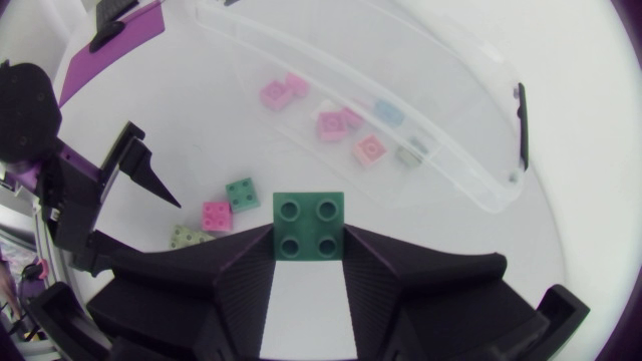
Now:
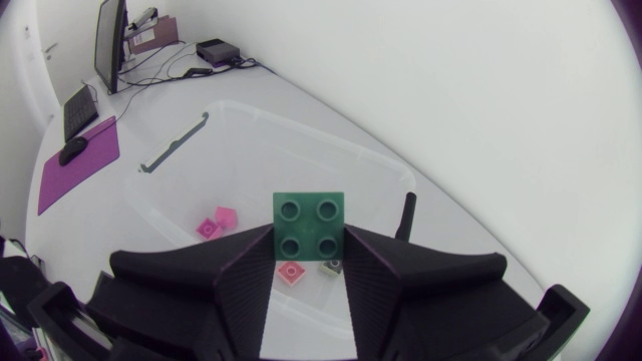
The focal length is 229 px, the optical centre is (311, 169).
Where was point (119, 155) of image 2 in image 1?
[164, 29]
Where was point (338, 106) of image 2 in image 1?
[413, 11]
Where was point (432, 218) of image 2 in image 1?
[497, 141]
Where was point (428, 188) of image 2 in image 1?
[495, 112]
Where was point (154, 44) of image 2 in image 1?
out of view
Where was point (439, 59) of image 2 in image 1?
out of view
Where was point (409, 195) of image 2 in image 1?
[521, 84]
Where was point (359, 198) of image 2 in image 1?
[459, 81]
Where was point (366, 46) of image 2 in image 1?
out of view
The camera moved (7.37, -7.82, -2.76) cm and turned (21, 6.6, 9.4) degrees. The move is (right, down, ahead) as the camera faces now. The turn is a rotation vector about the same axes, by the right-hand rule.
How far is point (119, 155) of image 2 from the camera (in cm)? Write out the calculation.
In image 1: (164, 29)
Lens distortion: too large to triangulate
Estimated depth: about 42.3 cm
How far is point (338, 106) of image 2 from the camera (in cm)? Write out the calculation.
In image 1: (413, 11)
Lens distortion: too large to triangulate
Estimated depth: about 61.9 cm
